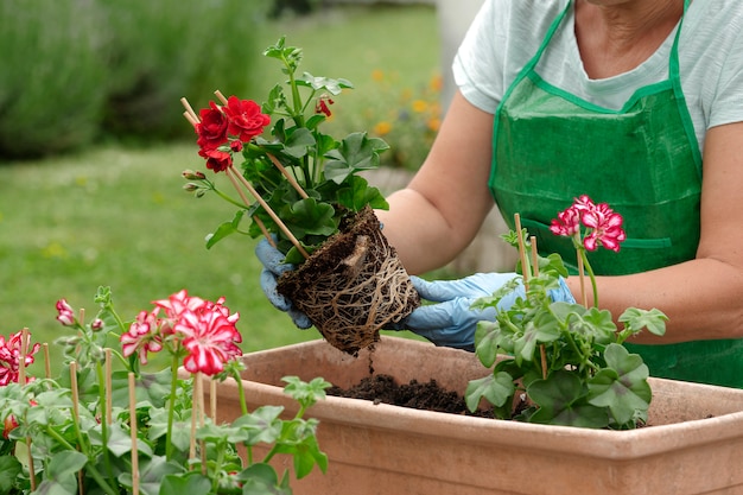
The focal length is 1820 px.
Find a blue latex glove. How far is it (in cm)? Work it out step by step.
Position in the image: (458, 305)
Endpoints: (401, 322), (564, 281)
Span in pixels = sqrt((564 - 401)^2 + (322 - 281)^2) = 168 px
Physical span ≈ 17.6 cm
Depth = focal length * physical span / span in pixels = 1820 * 17.6 / 168 = 190.7 cm
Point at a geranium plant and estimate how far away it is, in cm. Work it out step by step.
Position in the image: (306, 202)
Endpoints: (264, 52), (378, 340)
Span in pixels = sqrt((378 - 264)^2 + (340 - 52)^2) = 310 px
Physical span ≈ 30.8 cm
Depth = focal length * physical span / span in pixels = 1820 * 30.8 / 310 = 180.8 cm
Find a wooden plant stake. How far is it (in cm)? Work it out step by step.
Position in the image: (248, 185)
Endpoints: (184, 99), (305, 258)
Span in pixels = sqrt((305 - 184)^2 + (258 - 99)^2) = 200 px
Physical span ≈ 19.0 cm
Depth = focal length * physical span / span in pixels = 1820 * 19.0 / 200 = 172.9 cm
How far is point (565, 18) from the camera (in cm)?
217.1
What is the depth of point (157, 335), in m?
1.510
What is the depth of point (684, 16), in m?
2.024
